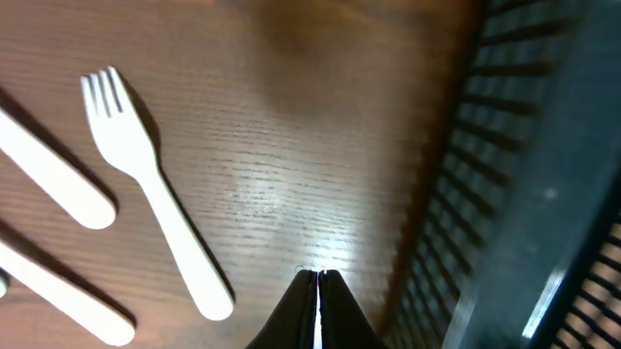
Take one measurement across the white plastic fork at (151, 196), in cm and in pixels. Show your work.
Actual size ≈ 16.1 cm
Edge pixels: (89, 74), (214, 320)
Apparent size = √((214 − 89)² + (320 − 74)²) = 276 px
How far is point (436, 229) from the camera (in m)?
0.18
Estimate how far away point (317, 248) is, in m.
0.20
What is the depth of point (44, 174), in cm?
17.2
